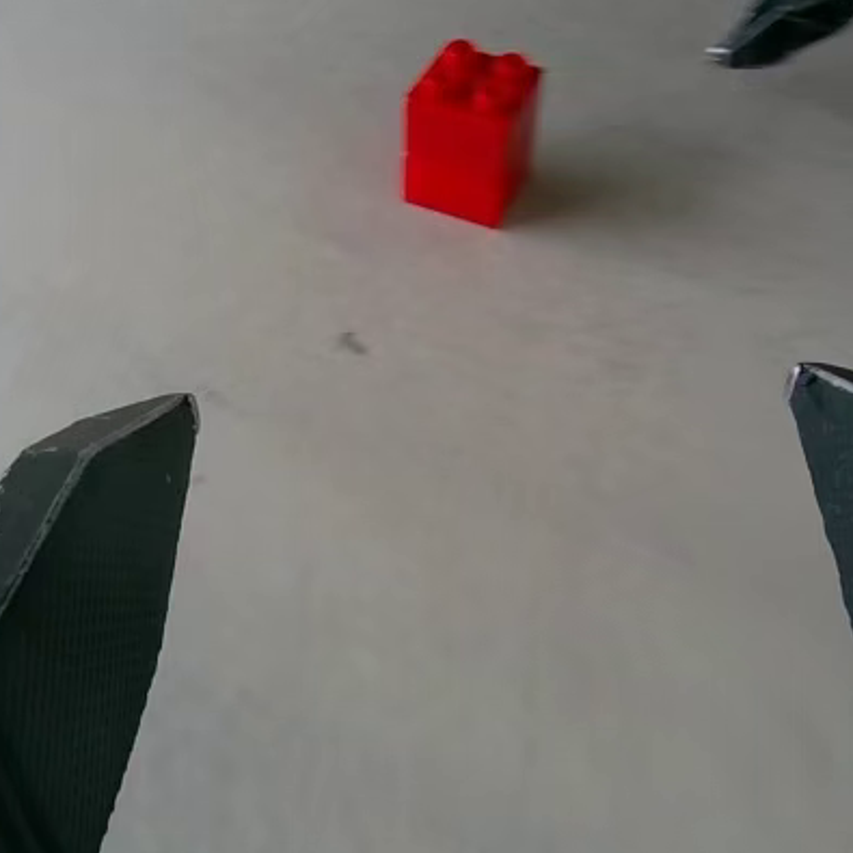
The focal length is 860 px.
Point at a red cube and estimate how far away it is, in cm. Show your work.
Pixel: (471, 132)
Endpoints: (455, 216), (478, 49)
Apparent size = sqrt((478 - 455)^2 + (216 - 49)^2) = 169 px
Real size: about 4.7 cm
Depth = focal length * real size / apparent size = 860 * 4.7 / 169 = 23.9 cm
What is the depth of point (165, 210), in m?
0.253
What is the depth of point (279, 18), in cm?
32.6
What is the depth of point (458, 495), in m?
0.193
